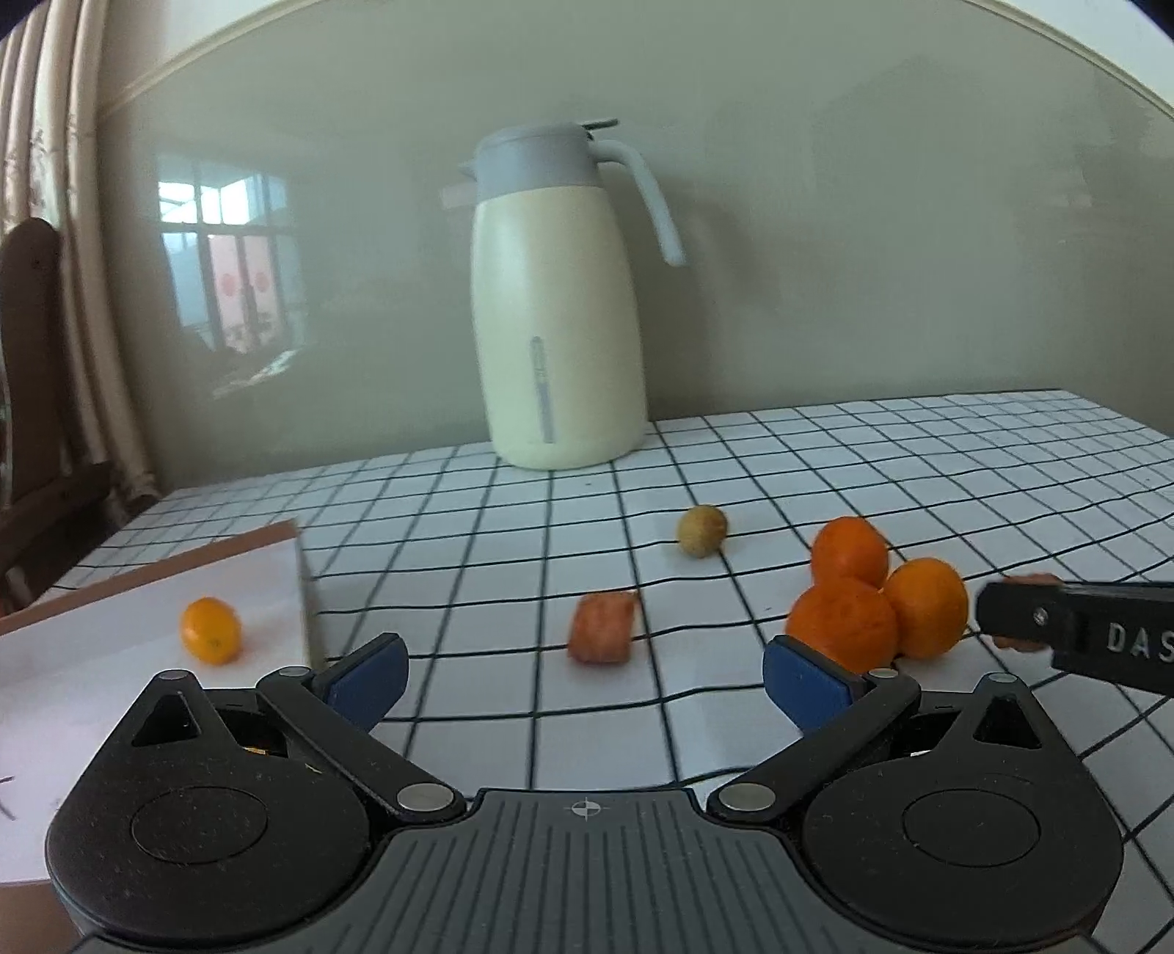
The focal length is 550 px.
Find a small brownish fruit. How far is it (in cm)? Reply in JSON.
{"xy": [703, 529], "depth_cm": 27.1}
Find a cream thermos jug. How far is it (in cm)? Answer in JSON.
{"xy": [555, 331], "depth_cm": 37.5}
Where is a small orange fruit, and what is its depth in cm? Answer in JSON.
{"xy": [211, 630], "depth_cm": 21.2}
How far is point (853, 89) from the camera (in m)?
0.404
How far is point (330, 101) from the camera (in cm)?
40.2
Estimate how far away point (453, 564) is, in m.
0.305
